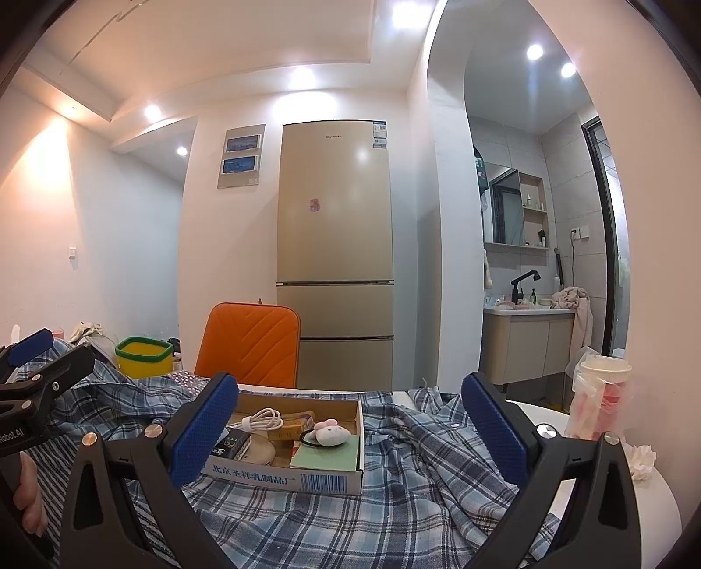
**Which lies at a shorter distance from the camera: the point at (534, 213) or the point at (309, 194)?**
point at (309, 194)

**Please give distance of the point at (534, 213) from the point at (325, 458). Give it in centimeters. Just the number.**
218

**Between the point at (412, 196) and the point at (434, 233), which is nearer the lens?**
point at (434, 233)

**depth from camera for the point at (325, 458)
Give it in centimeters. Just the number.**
26

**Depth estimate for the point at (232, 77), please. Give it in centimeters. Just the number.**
137

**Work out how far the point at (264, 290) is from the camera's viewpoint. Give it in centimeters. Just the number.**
169

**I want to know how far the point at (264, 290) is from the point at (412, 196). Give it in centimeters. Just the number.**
116

